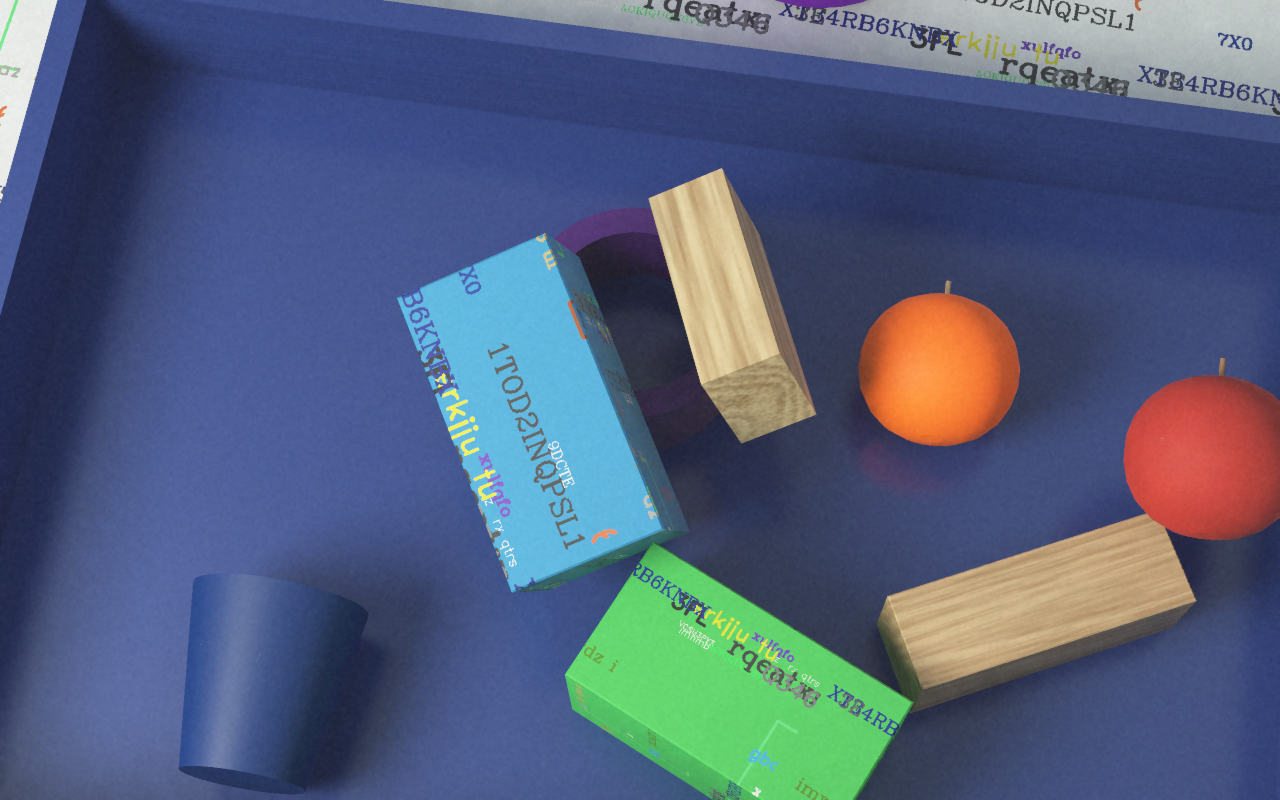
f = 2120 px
1. What depth does the camera see the box at 730,691 at?
about 85.5 centimetres
2. Camera distance of the cup at 263,679?
about 86.3 centimetres
3. Has the block at 1034,611 got more than 200 centimetres of space between it and the camera?
nope
4. distance from camera to point 902,83?
about 94.8 centimetres
5. Quick one: depth of point 975,584?
about 89.1 centimetres
6. does point 538,650 exceed 40 centimetres in distance from the camera
yep
7. I'm checking: point 121,541 further than 70 centimetres from the camera?
yep
8. The block at 1034,611 is how far from point 839,386?
about 14.9 centimetres
